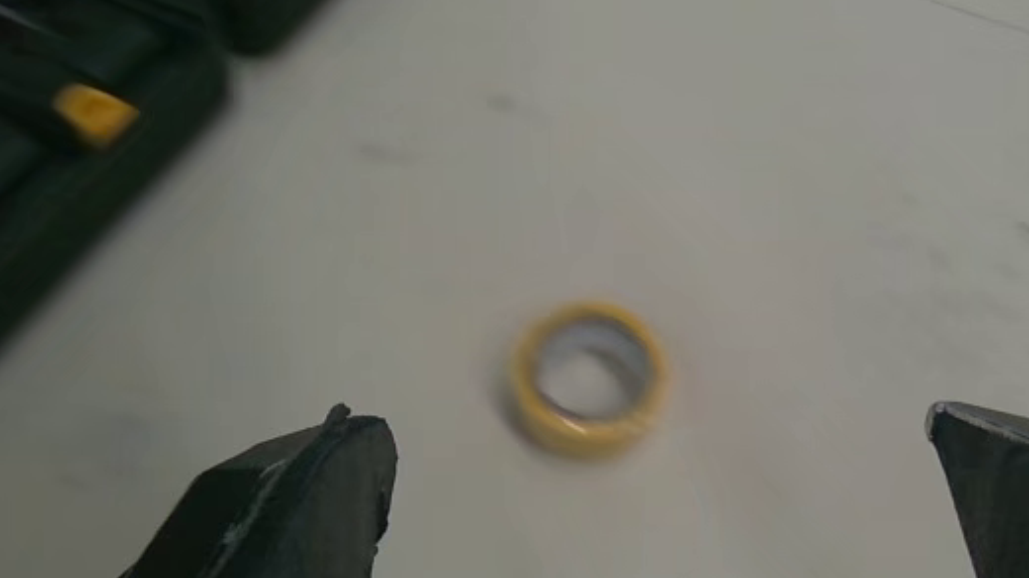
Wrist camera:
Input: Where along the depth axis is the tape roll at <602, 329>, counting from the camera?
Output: 9.4 inches.
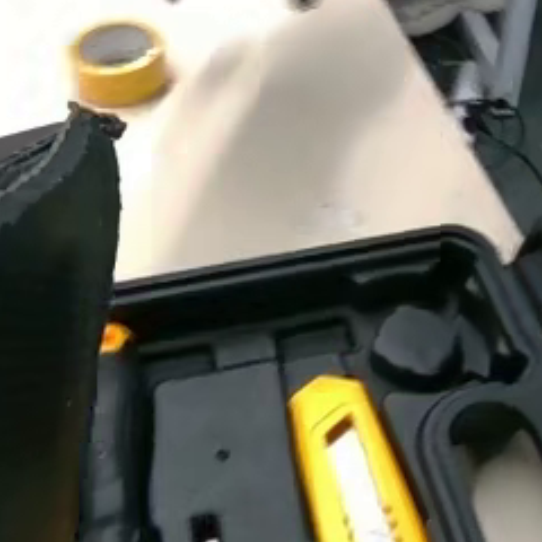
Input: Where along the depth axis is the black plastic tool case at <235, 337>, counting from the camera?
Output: 12.3 inches.
